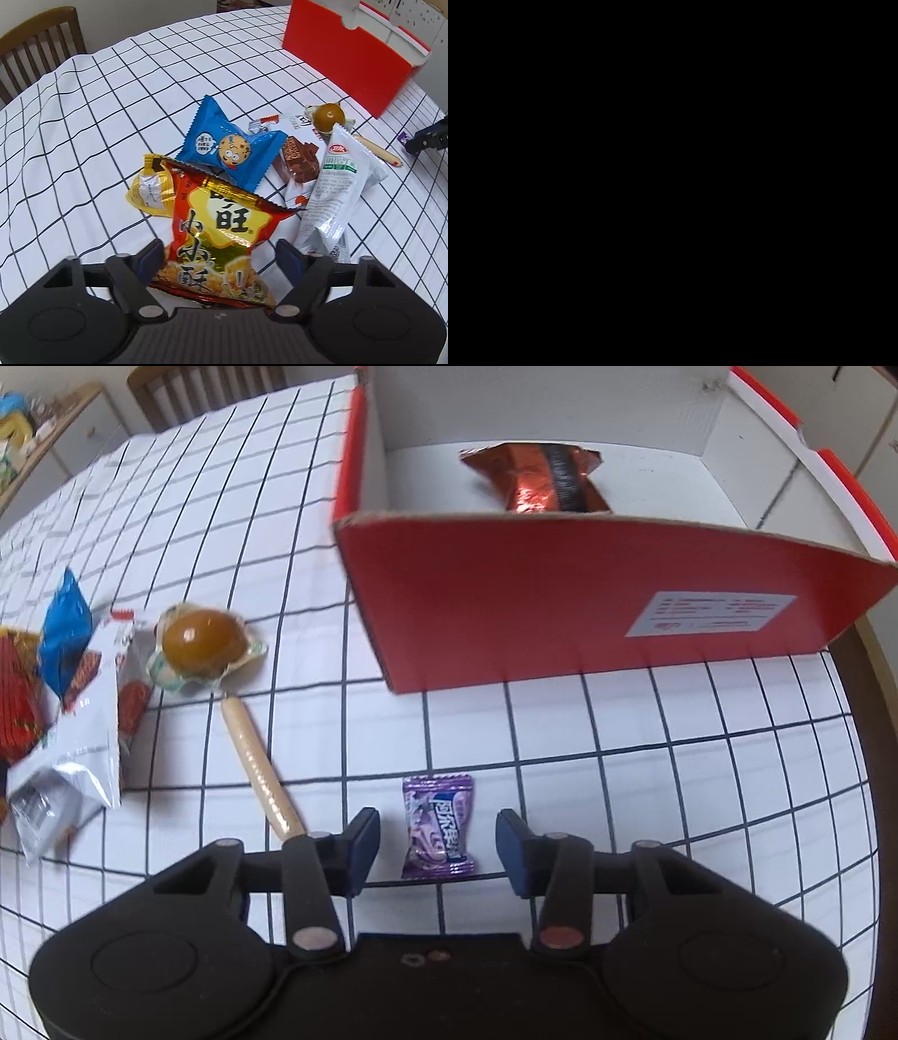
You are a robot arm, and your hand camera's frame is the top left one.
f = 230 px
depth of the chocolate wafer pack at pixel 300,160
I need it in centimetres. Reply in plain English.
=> Looking through the camera, the chocolate wafer pack at pixel 300,160 is about 20.2 centimetres away.
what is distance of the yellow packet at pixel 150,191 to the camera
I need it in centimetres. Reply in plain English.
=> In this image, the depth of the yellow packet at pixel 150,191 is roughly 16.7 centimetres.
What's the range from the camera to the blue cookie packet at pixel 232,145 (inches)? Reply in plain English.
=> From where the picture was taken, the blue cookie packet at pixel 232,145 is about 7.3 inches away.
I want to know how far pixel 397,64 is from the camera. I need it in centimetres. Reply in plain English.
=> The distance between the lens and pixel 397,64 is 20.7 centimetres.
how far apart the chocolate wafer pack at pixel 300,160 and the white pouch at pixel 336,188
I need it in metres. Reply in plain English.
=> Taking depth into account, the chocolate wafer pack at pixel 300,160 and the white pouch at pixel 336,188 are 0.046 metres apart.
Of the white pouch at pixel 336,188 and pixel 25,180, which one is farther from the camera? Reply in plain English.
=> Comparing pixel 25,180 with the white pouch at pixel 336,188, the object at greater depth is pixel 25,180.
